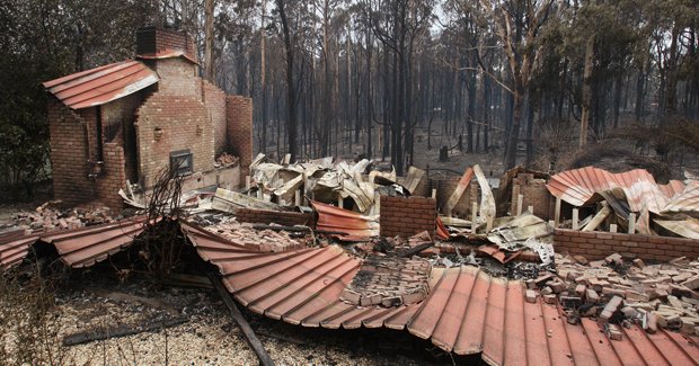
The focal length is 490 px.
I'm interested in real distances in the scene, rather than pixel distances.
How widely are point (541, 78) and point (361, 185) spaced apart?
17033 millimetres

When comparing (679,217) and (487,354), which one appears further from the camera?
(679,217)

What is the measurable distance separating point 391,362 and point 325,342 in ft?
2.06

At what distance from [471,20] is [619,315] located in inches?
1005

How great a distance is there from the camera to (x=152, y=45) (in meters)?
11.2

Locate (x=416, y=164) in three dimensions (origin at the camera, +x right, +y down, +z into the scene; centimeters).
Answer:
(416, -112, 3012)

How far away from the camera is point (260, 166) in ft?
39.2

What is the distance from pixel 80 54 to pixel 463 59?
31634 mm

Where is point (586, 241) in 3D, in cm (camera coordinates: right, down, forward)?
(326, 81, 669)

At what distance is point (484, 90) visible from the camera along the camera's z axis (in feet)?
124

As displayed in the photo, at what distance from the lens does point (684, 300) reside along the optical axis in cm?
510

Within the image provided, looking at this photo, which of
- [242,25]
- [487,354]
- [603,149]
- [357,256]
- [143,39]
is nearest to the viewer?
[487,354]

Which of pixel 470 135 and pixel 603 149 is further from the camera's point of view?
pixel 470 135

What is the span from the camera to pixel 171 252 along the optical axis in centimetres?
501

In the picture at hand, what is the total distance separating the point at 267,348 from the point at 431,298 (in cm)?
160

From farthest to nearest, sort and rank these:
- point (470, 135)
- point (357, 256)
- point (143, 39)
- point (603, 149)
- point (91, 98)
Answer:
point (470, 135), point (603, 149), point (143, 39), point (91, 98), point (357, 256)

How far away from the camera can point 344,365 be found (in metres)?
4.01

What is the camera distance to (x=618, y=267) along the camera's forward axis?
6.30m

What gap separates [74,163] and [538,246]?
29.0ft

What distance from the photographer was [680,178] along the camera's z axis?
16.7 meters

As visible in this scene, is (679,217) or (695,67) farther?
(695,67)

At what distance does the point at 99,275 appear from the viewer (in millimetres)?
5453

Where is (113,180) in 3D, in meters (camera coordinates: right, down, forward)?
(-4.76, -0.05, 9.80)
